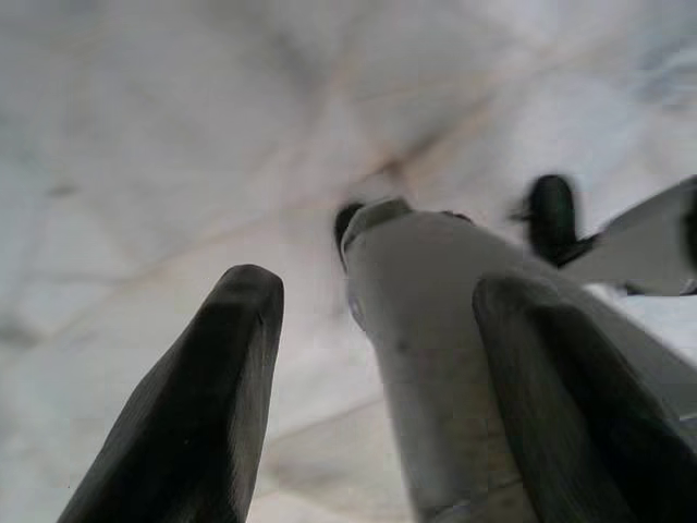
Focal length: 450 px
(1) what is distance between the point at (566, 72) and the point at (338, 73)
Use centimeters. Roughly is fine.
Solution: The vector from the point at (566, 72) to the point at (338, 73) has a length of 31 cm.
(2) What's the spatial distance between the point at (234, 335) and the point at (293, 505) in centimeters? Roughly is fine.
Solution: The point at (293, 505) lies at a distance from the point at (234, 335) of about 76 cm.
(3) Between the point at (234, 335) and the point at (566, 72), what's closest to the camera?
Solution: The nearer to the camera, of the point at (234, 335) and the point at (566, 72), is the point at (234, 335).
(4) Would you say the point at (491, 76) sits under 90 cm away from the camera? Answer yes or no.
Solution: yes
(5) Where along the depth axis is the point at (614, 147), counting from the camera in centimeters? Roughly is fine.
Solution: Seen from the camera, the point at (614, 147) lies at a depth of 63 cm.
